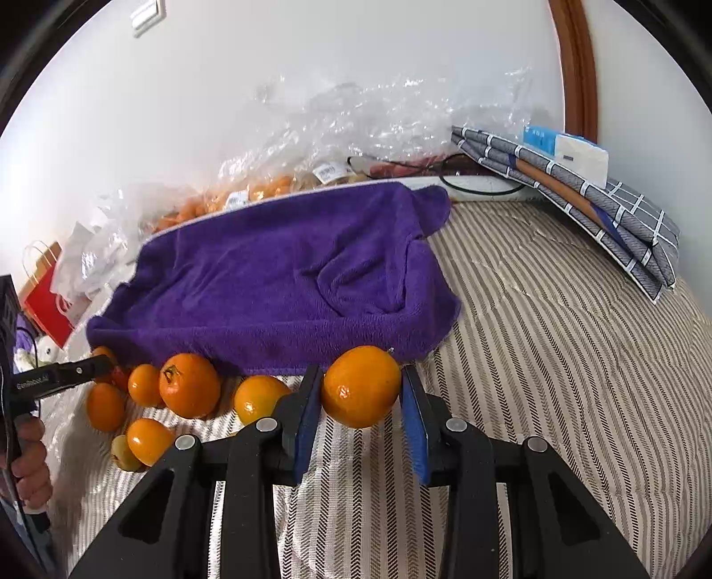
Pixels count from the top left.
What's the spatial distance between the loose fruits at [189, 385] and the striped quilt at [556, 356]? A rough figure will do.
Approx. 22 centimeters.
If you stretched a string from the spot at [187, 289] straight to the purple towel at [285, 276], how long would it be? A rough figure will do.
Approx. 12 centimeters.
depth from camera for the spot at [510, 102]
A rough figure will do.
Approx. 32 centimeters.
Find the distance between the striped quilt at [556, 356] and the camera. A rough figure will do.
Approx. 14 centimeters.
What distance separates the purple towel at [285, 276] from the camera? A rough figure will do.
Approx. 23 centimeters.
How far back from the lens is the spot at [321, 503]? A rough figure will do.
Approx. 10 centimeters.
Let me know whether the loose fruits at [189, 385] is farther from the camera than 5 centimeters.
Yes.
If you measured straight from the spot at [445, 244] to the spot at [291, 382] with a ruler, what would you get? A rough figure will do.
Approx. 18 centimeters.
